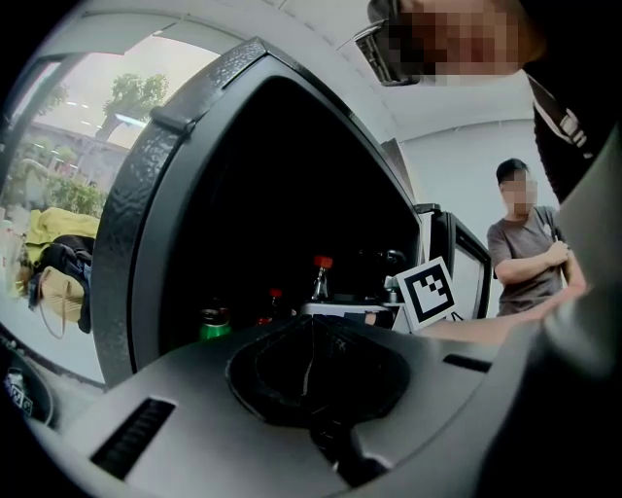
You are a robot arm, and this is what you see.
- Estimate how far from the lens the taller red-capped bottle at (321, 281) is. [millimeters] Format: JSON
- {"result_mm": 197}
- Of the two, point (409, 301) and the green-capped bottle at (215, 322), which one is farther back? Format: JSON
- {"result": "green-capped bottle at (215, 322)"}
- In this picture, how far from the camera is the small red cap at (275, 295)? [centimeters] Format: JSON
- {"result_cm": 28.8}
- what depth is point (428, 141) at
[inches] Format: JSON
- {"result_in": 49.6}
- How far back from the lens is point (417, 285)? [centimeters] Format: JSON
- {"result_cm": 13.1}
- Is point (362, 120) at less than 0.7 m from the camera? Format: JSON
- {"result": false}
